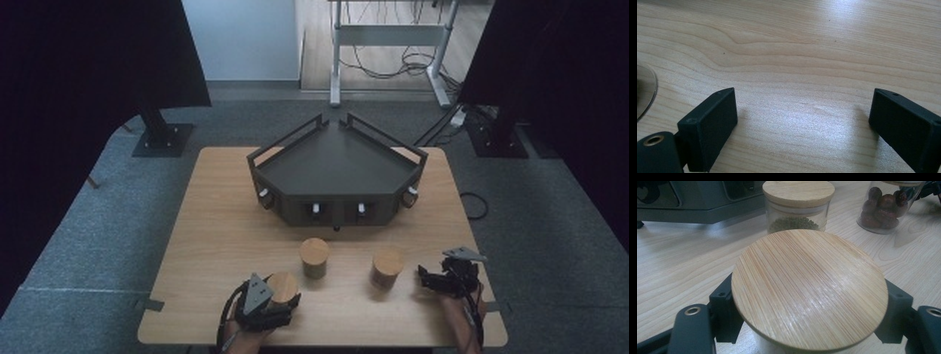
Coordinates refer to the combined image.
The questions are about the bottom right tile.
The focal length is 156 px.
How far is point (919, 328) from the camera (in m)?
0.064
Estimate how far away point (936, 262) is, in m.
0.199
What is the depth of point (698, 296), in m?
0.160
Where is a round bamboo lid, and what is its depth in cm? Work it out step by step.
Position in the image: (809, 289)
Edges: (732, 290), (887, 290)
Apparent span = 887 - 732 = 155 px
True span ≈ 6.7 cm
Depth = focal length · true span / apparent span = 156 · 6.7 / 155 = 6.7 cm
